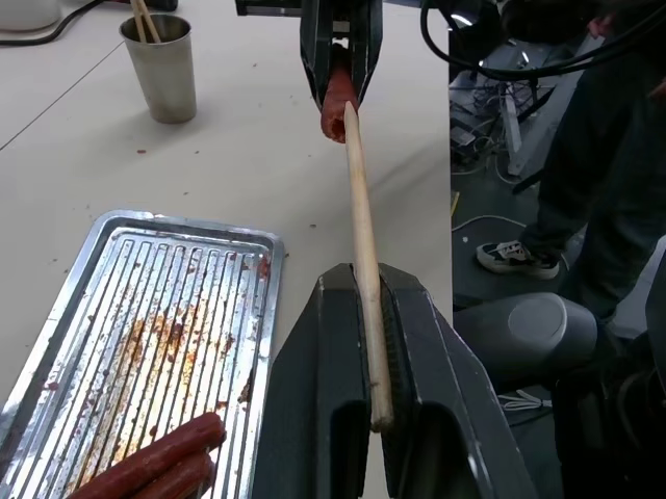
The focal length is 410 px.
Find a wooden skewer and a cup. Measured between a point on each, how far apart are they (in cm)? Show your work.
Wooden skewer: at (360, 225), depth ~ 10.0 cm
Cup: at (160, 64), depth ~ 35.6 cm
Gap in the image plane ~ 22.4 cm
Depth gap = 35.6 - 10.0 = 25.6 cm
Total distance = sqrt(gap in the image plane**2 + depth gap**2) = sqrt(22.4**2 + 25.6**2) = 34.0 cm
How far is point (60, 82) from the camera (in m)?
0.433
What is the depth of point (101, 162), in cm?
36.7
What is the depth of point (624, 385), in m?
0.323
